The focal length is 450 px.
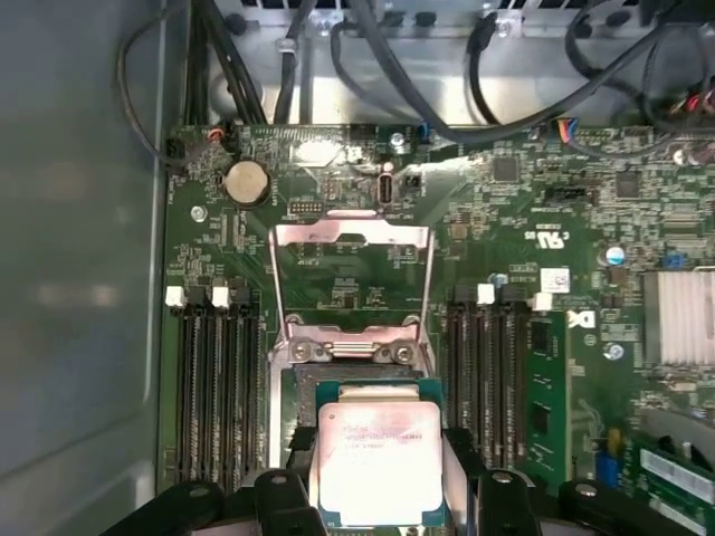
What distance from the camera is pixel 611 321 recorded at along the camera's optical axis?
205mm

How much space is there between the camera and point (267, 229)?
210 millimetres

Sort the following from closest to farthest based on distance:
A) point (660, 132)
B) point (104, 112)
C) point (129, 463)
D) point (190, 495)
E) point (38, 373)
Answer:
point (190, 495) < point (38, 373) < point (104, 112) < point (129, 463) < point (660, 132)

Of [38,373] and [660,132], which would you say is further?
[660,132]

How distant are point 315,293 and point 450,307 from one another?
0.06 m

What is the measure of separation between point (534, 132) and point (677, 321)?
0.11 meters

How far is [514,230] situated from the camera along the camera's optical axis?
0.21 meters

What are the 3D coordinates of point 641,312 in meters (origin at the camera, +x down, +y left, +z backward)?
(0.018, -0.134, -0.205)

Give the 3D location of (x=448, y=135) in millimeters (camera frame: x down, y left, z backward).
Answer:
(-60, -41, -194)

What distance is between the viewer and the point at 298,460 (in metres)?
0.12

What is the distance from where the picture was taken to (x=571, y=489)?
105 millimetres

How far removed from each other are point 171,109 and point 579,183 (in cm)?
20.1

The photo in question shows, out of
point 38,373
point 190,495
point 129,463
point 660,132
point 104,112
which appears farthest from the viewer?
point 660,132

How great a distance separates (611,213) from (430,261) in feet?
0.29

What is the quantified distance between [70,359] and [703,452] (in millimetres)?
215

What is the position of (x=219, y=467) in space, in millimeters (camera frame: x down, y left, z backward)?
(89, 62, -201)

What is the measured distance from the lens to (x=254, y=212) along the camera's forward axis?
21.1 centimetres

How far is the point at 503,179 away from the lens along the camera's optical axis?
210 millimetres

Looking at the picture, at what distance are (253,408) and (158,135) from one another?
13.4 cm

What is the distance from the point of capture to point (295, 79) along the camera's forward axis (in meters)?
0.23

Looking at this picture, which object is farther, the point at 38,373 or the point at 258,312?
the point at 258,312

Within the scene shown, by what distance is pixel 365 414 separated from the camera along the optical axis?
0.15m

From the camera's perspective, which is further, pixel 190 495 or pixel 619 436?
pixel 619 436
